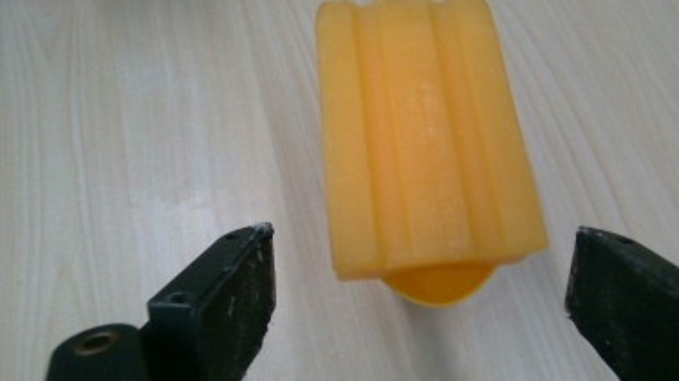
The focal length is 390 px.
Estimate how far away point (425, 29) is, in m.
0.152
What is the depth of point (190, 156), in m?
0.226
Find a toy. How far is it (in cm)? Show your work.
Location: (425, 136)
Edge pixels: (326, 158), (522, 143)
Span in the image = sqrt((522 - 326)**2 + (158 - 143)**2) = 197 px
Real span ~ 6.9 cm
Distance from the camera = focal length * real span / span in the image = 390 * 6.9 / 197 = 13.7 cm
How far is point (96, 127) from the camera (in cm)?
22.9
